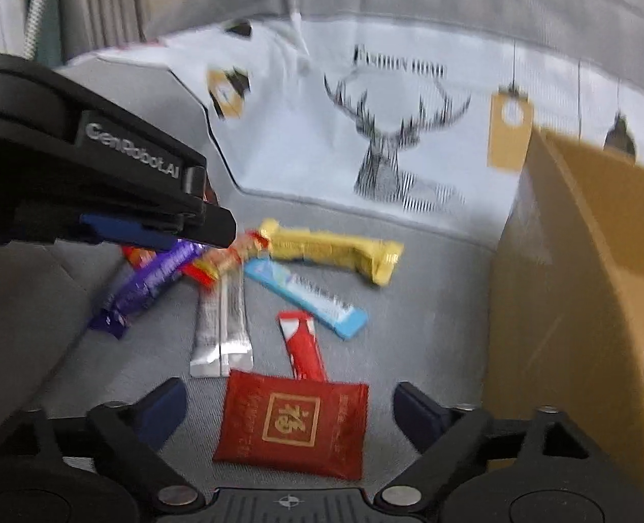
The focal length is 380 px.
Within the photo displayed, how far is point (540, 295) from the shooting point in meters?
0.185

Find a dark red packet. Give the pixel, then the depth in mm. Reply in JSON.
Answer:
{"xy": [294, 428], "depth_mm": 199}

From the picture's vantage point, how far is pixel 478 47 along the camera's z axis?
1.415 feet

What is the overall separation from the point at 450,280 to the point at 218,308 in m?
0.194

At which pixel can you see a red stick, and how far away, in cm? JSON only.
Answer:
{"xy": [302, 345], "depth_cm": 24.9}

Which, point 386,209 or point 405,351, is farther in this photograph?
point 386,209

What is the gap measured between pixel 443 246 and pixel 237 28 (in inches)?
16.35

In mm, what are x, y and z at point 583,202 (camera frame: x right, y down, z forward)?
(136, -33, 162)

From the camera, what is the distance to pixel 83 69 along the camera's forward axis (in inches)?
10.79

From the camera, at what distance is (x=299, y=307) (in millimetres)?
284

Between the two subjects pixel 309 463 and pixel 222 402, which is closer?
pixel 309 463

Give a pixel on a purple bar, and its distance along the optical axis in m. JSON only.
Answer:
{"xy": [152, 281], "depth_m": 0.274}

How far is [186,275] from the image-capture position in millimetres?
305

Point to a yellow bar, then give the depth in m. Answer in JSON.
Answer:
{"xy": [329, 253], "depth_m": 0.302}

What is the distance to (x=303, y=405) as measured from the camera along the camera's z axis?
210mm

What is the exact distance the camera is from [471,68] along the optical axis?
438mm

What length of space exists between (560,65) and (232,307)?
0.525m

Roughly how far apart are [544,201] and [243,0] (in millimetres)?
558

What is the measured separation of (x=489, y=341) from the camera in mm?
263

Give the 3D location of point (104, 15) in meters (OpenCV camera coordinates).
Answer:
(-0.470, -0.576, 0.622)

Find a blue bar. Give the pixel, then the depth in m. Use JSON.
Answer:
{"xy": [307, 294], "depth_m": 0.290}

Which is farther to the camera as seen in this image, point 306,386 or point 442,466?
point 306,386
